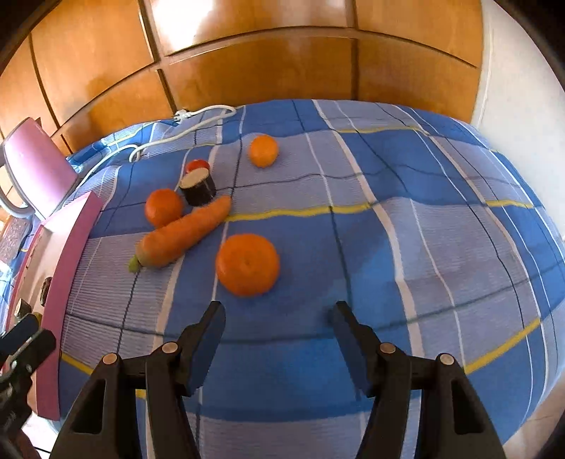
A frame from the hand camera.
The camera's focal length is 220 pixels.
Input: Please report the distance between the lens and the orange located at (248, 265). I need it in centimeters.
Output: 12.5 centimeters
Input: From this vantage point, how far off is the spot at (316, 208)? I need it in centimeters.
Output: 18.2 centimeters
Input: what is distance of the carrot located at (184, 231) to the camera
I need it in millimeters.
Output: 162 millimeters
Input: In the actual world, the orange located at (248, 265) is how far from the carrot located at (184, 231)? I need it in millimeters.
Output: 72 millimeters
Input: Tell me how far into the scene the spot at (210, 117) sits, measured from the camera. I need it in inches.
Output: 12.3 inches
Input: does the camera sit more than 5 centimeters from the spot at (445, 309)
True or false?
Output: true
